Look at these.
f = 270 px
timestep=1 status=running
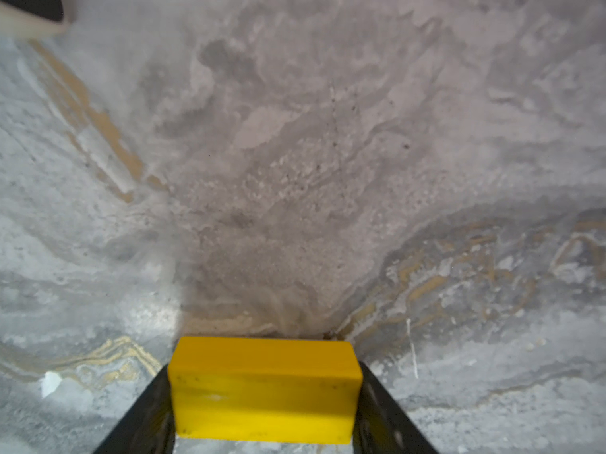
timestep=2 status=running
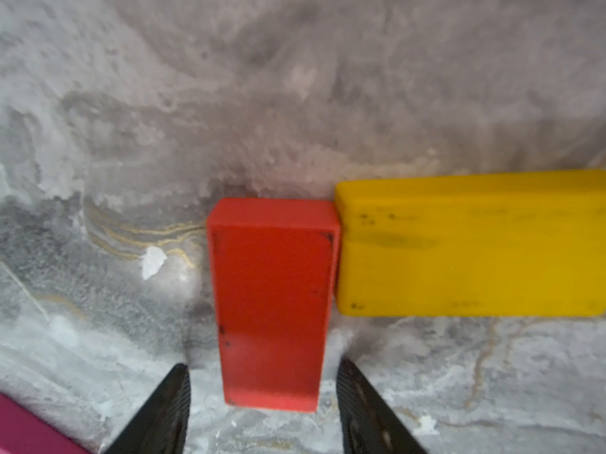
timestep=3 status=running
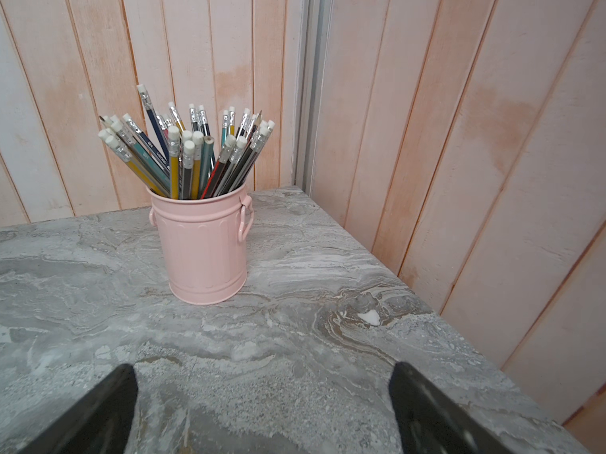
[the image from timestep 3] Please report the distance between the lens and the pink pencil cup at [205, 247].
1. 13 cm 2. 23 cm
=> 2
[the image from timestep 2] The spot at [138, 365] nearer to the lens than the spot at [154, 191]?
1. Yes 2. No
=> 2
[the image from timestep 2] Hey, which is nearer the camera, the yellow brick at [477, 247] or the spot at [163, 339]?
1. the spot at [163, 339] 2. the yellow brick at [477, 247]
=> 2
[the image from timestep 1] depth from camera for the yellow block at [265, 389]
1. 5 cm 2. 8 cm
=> 2
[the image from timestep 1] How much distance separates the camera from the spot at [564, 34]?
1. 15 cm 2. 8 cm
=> 2
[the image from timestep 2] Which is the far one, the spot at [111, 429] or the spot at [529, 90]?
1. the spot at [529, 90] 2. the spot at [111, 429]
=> 2
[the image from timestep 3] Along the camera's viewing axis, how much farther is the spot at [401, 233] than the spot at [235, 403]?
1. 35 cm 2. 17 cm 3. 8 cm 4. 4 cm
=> 2
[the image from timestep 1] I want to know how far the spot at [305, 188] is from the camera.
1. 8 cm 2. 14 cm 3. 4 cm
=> 1
